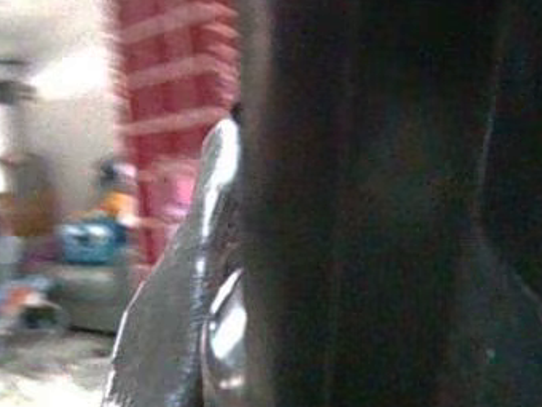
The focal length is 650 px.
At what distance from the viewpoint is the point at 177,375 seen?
0.200ft

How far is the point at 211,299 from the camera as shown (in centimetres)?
6.3

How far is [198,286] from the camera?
0.213ft

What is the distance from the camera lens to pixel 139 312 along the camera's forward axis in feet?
0.224

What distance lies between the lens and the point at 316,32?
57mm
